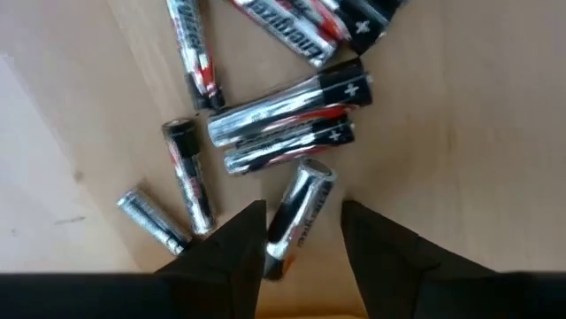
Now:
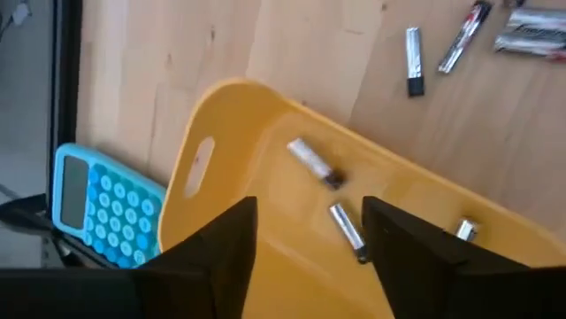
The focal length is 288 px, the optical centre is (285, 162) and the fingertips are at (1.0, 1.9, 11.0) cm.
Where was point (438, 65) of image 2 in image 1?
[191, 228]
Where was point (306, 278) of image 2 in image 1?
out of view
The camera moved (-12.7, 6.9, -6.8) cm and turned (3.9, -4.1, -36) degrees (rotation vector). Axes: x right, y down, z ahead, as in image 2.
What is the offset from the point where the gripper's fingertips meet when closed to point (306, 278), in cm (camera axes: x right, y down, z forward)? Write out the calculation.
In image 1: out of view, so can't triangulate
Depth by eye ≈ 23.6 cm
Right of the camera = (x − centre x) × depth ÷ focal length = (306 − 285) × 23.6 ÷ 288 = 1.7 cm
Down from the camera = (y − centre y) × depth ÷ focal length = (278 − 162) × 23.6 ÷ 288 = 9.5 cm
Offset = (right, down, depth) − fingertips = (1.7, 9.5, 23.6) − (1.0, 1.9, 11.0) = (0.7, 7.6, 12.6) cm
Between the fingers? no
